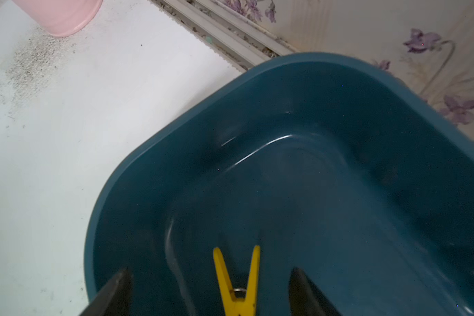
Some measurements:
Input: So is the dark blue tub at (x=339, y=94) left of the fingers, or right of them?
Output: right
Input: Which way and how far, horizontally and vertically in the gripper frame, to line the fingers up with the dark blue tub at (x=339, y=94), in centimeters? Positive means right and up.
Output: 7.1, 5.6
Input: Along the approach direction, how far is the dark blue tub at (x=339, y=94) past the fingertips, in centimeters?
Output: 6.4
